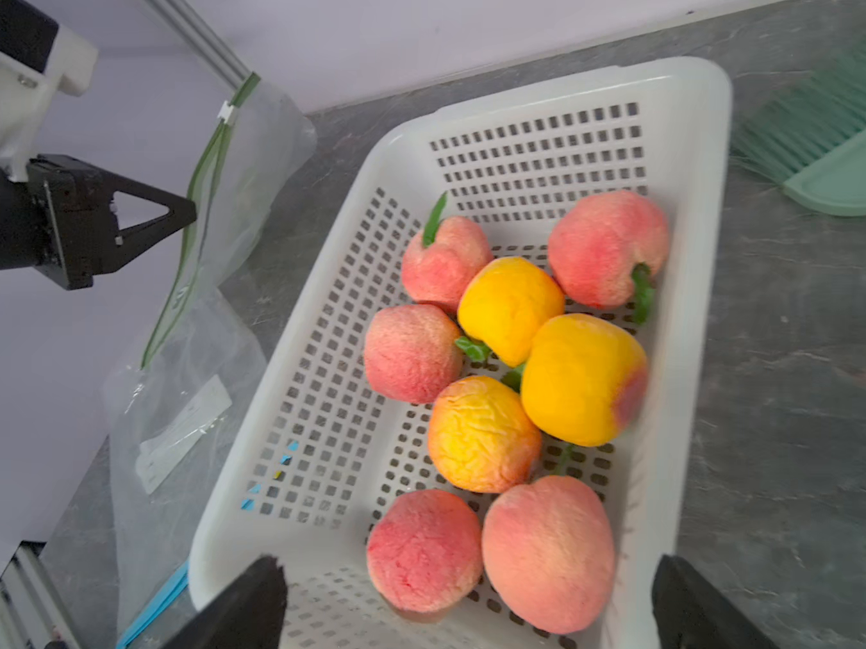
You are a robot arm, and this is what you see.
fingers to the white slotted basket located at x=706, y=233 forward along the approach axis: 13.2 cm
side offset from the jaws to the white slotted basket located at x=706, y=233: right by 10.7 cm
